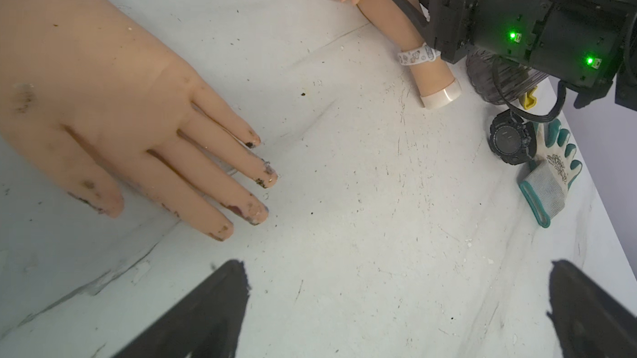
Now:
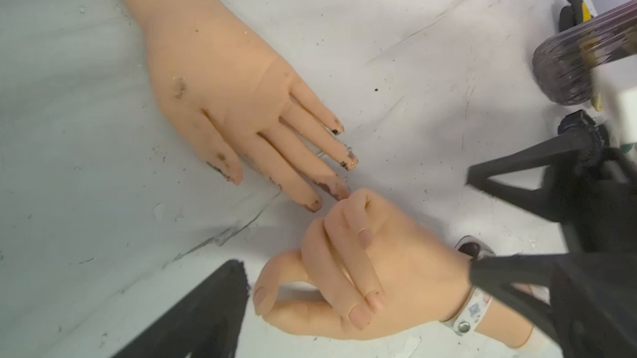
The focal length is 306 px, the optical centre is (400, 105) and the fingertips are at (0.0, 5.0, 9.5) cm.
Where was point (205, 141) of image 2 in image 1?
[65, 166]
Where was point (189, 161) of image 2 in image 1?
[46, 191]
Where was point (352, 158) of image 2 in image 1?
[271, 174]
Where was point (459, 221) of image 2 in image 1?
[396, 230]
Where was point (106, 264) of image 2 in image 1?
out of view
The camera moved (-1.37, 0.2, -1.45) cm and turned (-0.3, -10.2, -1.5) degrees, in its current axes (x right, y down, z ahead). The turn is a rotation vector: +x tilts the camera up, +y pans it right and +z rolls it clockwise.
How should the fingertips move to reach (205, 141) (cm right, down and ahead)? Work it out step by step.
Same point in image 1: (65, 166)
Lens distortion: small
Corrected for the turn = (65, 166) rotated by (0.3, 10.2, 1.5) degrees = (165, 148)
Shift in x = 165 − 205 = -40 px
Pixels from centre = 165 − 400 = -235 px
Depth = (focal length × move right − pixels from centre × move ahead) / shift = (306 × (-1.37) − (-235) × (-1.45)) / (-40) = (-419.22 − 340.75) / (-40) = -759.97 / (-40) = 19.0 cm
Right of the camera = (x − centre x) × depth / focal length = (205 − 400) × 19.0 / 306 = -12.1 cm
Down from the camera = (y − centre y) × depth / focal length = (141 − 105) × 19.0 / 306 = 2.2 cm
Offset = (right, down, depth) − fingertips = (-12.1, 2.2, 19.0) − (0.0, 5.0, 9.5) = (-12.1, -2.8, 9.5) cm
Is that point where the fingertips would close? no
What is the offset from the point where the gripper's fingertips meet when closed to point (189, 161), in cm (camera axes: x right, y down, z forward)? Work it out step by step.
Same point in image 1: (46, 191)
Lens distortion: small
Corrected for the turn = (46, 191) rotated by (0.3, 10.2, 1.5) degrees = (151, 169)
Shift in x = 151 − 189 = -38 px
Pixels from centre = 151 − 400 = -249 px
Depth = (focal length × move right − pixels from centre × move ahead) / shift = (306 × (-1.37) − (-249) × (-1.45)) / (-38) = (-419.22 − 361.05) / (-38) = -780.27 / (-38) = 20.5 cm
Right of the camera ≈ -14.2 cm
Down from the camera ≈ 3.5 cm
Offset = (right, down, depth) − fingertips = (-14.2, 3.5, 20.5) − (0.0, 5.0, 9.5) = (-14.2, -1.5, 11.0) cm
Is that point where the fingertips would close? no
